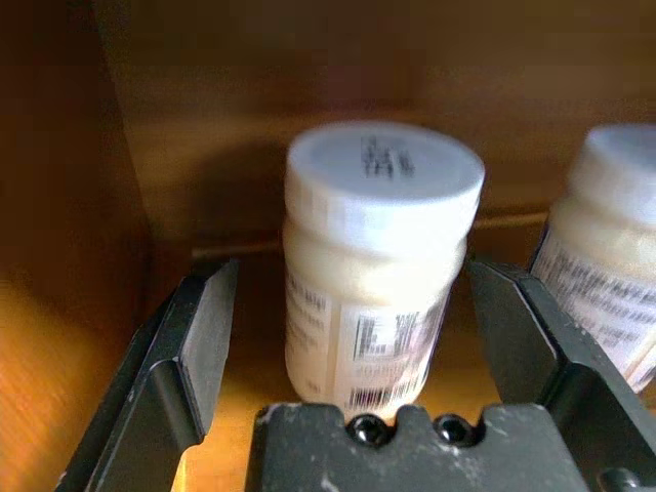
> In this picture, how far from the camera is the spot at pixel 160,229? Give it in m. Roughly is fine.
The spot at pixel 160,229 sits about 0.21 m away.
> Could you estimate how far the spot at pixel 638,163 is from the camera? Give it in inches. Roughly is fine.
4 in from the camera.
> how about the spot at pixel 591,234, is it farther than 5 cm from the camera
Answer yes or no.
Yes.
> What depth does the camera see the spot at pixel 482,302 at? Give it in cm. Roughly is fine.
That's 10 cm.
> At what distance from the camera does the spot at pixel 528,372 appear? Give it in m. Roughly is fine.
Roughly 0.08 m from the viewpoint.
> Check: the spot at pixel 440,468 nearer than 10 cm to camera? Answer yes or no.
Yes.
